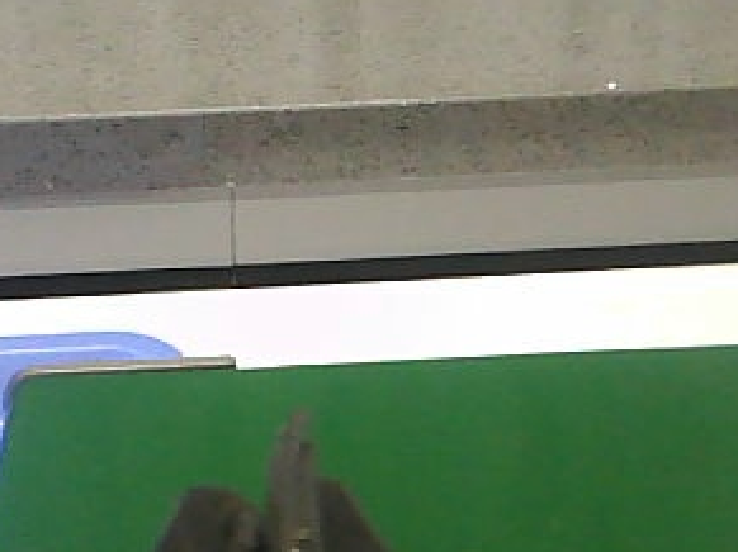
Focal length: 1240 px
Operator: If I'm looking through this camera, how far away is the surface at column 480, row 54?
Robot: approximately 62.1 centimeters
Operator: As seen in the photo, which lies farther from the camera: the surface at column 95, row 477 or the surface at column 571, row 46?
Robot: the surface at column 571, row 46
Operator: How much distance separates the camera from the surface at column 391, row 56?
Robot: approximately 61.8 centimeters
